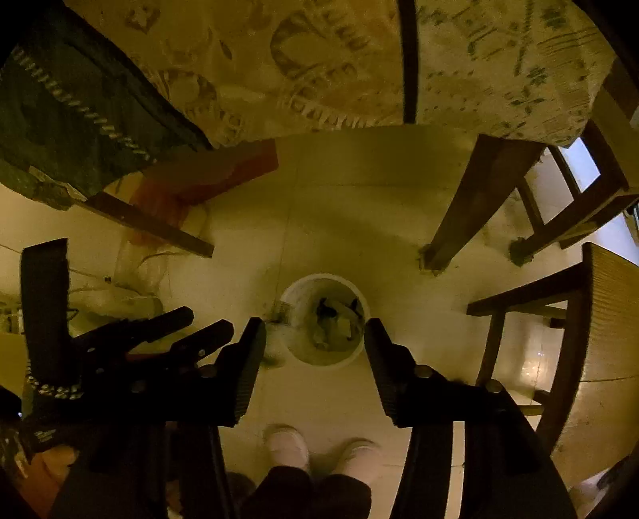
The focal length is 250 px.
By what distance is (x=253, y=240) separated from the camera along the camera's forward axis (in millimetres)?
712

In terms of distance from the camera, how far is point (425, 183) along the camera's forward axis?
1.978 ft

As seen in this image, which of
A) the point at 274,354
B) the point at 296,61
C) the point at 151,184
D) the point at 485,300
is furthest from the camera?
the point at 151,184

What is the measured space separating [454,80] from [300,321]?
1.660 ft

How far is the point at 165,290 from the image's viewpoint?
2.545ft

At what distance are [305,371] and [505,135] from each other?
24.39 inches

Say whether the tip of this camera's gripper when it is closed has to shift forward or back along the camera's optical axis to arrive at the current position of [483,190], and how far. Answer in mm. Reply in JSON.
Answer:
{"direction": "forward", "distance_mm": 76}

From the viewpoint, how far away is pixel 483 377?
32.6cm

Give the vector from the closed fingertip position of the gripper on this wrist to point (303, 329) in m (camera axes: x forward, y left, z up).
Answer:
(0.403, 0.020, -0.109)

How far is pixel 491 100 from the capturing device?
0.08 metres

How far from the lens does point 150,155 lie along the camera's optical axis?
0.16 meters

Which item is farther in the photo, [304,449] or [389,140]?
[389,140]

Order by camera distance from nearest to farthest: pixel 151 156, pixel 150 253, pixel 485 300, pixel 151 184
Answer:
1. pixel 151 156
2. pixel 485 300
3. pixel 151 184
4. pixel 150 253

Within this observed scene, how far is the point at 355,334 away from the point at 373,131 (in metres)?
0.61

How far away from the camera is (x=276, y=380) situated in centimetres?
60.6

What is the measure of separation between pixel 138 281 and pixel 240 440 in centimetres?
68.3

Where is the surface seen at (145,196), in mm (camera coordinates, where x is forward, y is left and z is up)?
(706, 593, 242)

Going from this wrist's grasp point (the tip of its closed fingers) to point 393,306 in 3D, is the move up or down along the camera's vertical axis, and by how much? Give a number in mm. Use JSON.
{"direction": "down", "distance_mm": 65}

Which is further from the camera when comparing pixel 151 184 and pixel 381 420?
pixel 151 184

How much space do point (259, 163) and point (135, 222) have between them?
1.332ft

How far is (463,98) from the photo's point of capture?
8.3 cm

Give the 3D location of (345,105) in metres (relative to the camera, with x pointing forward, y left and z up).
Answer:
(0.109, -0.017, 0.083)

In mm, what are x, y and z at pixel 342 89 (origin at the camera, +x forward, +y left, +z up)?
(98, -15, 86)

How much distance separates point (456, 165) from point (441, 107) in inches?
25.24

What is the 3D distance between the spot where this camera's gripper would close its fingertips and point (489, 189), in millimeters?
224

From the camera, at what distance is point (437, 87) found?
0.08 metres

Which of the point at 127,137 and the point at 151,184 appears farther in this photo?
the point at 151,184
